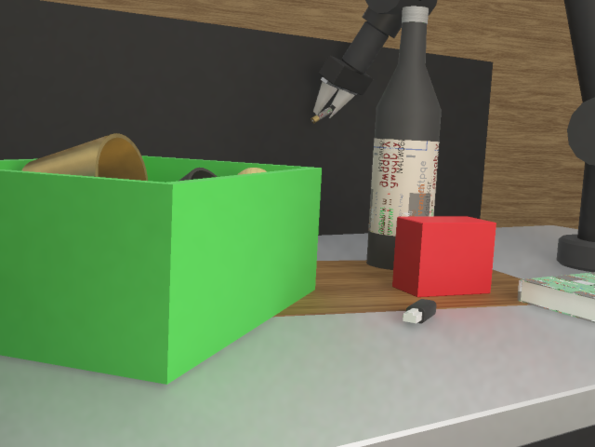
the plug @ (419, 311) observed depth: 61.1 centimeters
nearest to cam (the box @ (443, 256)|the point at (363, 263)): The box @ (443, 256)
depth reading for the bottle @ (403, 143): 82.3 centimeters
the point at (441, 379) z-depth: 47.3 centimeters
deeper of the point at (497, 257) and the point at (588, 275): The point at (497, 257)
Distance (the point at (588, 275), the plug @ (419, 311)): 24.5 centimeters
